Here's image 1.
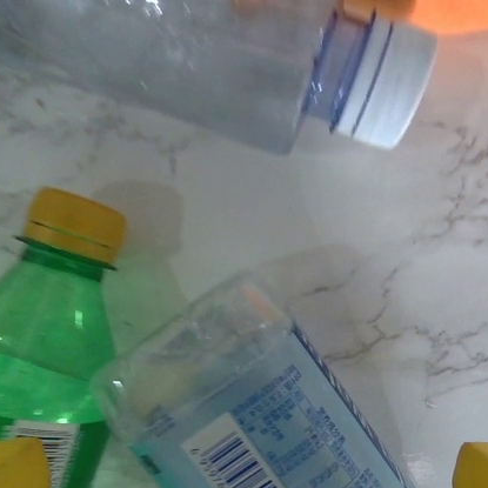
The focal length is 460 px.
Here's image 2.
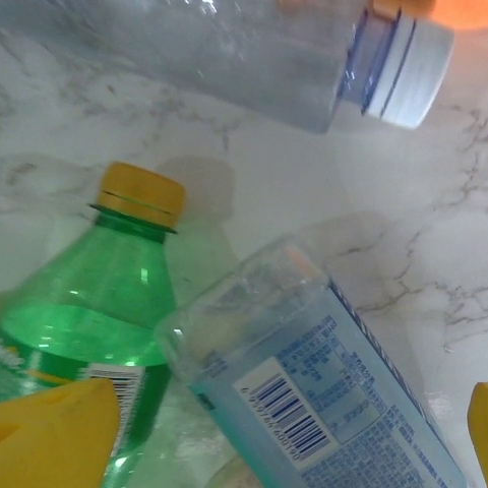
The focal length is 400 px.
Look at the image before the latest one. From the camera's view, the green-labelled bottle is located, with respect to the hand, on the left.
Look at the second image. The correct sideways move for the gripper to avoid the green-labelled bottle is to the right.
